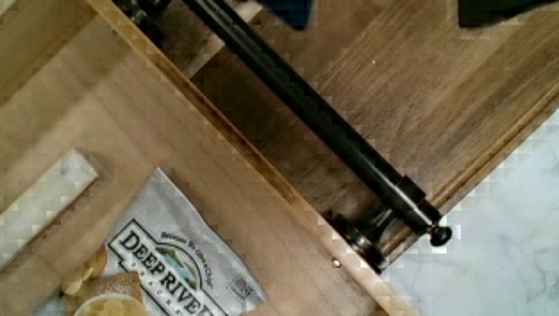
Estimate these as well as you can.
Compute the norm of the vector from the handle at column 295, row 95 to the cutting board at column 442, row 88.
around 13.3 centimetres
How much is the distance from point column 493, row 295 to the chip bag at column 143, row 297?
around 26.8 centimetres
Tell me how far into the scene point column 433, row 91 sits, measured from the camera.
around 43.9 centimetres
what depth is the cutting board at column 442, row 88 at
around 43.9 centimetres
